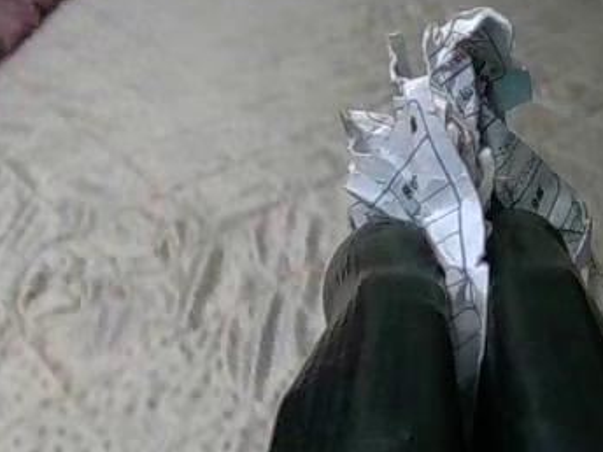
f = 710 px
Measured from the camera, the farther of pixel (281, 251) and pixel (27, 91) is pixel (27, 91).
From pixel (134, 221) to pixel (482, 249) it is 0.702 m.
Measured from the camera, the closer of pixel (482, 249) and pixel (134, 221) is pixel (482, 249).
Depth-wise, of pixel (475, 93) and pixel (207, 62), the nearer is pixel (475, 93).
